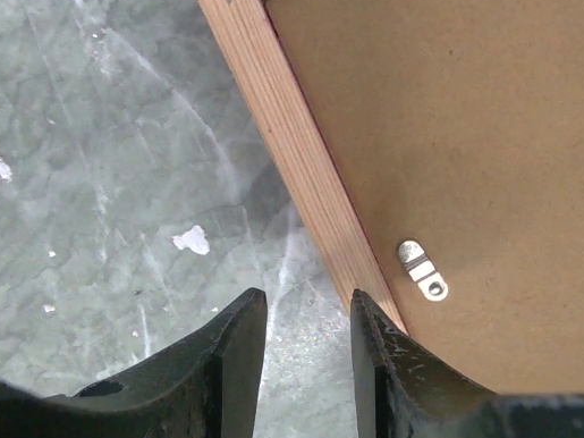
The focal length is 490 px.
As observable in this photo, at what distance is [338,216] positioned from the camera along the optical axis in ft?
0.444

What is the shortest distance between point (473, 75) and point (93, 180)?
12.6cm

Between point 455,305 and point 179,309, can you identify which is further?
point 179,309

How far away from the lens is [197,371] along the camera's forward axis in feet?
0.275

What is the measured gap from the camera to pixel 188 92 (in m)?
0.160

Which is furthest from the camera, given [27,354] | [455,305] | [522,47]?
[27,354]

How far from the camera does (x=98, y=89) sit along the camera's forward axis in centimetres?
16.2

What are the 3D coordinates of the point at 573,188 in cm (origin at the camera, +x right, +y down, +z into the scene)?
(7.6, -0.8, 12.7)

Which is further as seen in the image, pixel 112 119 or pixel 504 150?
pixel 112 119

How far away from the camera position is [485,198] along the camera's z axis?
0.131 metres

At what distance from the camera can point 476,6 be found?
11.6 cm

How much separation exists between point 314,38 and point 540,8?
0.055 meters

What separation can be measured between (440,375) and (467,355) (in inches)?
3.10

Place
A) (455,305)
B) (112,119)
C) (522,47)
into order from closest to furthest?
(522,47), (455,305), (112,119)

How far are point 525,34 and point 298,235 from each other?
0.301 feet

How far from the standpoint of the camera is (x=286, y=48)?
0.126m

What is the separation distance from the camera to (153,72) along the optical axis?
15.9cm

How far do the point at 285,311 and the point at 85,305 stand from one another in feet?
0.245

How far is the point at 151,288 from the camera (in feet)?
0.596

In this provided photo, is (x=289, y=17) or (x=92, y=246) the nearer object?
(x=289, y=17)

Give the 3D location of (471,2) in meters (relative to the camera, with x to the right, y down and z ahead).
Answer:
(0.043, -0.052, 0.116)

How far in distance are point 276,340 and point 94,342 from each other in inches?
2.76

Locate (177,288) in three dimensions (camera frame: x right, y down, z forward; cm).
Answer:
(-4.1, 2.6, 18.1)
